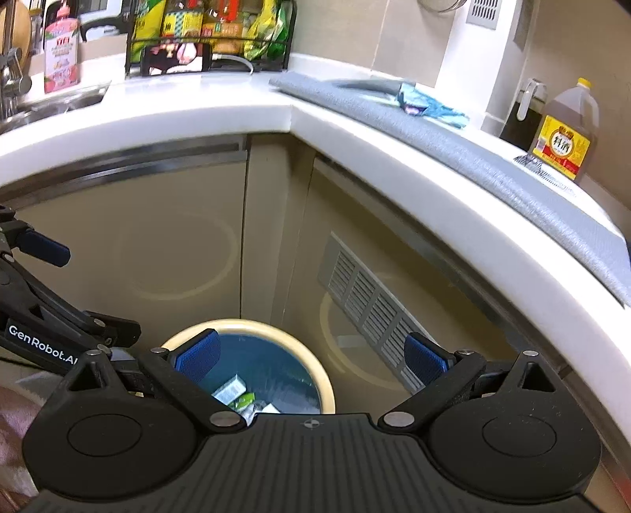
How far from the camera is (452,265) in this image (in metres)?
0.228

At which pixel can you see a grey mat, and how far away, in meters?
(492, 166), 0.220 meters

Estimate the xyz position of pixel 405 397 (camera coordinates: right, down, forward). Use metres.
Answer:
(0.113, 0.163, 0.326)

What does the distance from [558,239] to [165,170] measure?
40.2cm

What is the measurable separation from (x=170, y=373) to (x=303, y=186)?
0.353 metres

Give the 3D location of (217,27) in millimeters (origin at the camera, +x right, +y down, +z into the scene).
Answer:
(-224, -553, 499)

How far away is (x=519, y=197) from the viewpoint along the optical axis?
200mm

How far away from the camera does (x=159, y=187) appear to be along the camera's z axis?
313mm

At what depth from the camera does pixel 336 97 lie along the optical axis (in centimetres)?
31.3

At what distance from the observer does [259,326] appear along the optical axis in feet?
1.597

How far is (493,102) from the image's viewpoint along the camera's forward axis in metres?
0.509

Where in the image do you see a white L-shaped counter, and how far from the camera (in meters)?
[355, 130], 0.274 meters

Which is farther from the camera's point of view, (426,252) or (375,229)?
(375,229)

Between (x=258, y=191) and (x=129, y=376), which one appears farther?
(x=258, y=191)

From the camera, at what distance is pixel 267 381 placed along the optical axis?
0.561 m

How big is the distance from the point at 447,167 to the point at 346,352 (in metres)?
0.289

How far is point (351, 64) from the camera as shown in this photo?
0.517 metres

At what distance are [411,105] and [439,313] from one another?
37.8cm

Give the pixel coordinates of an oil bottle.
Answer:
(564, 130)

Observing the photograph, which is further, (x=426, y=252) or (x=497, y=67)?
(x=497, y=67)
